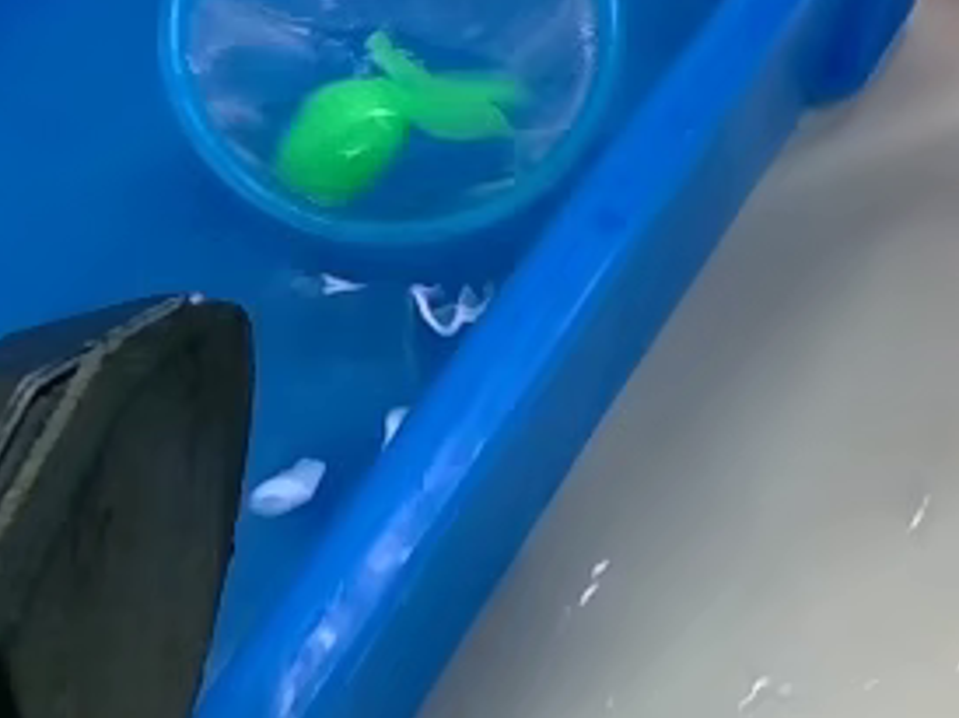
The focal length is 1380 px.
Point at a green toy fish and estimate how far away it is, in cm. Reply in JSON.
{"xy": [341, 145], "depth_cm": 23.2}
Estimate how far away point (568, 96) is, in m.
0.240
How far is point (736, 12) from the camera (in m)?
0.201
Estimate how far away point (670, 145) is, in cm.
18.7
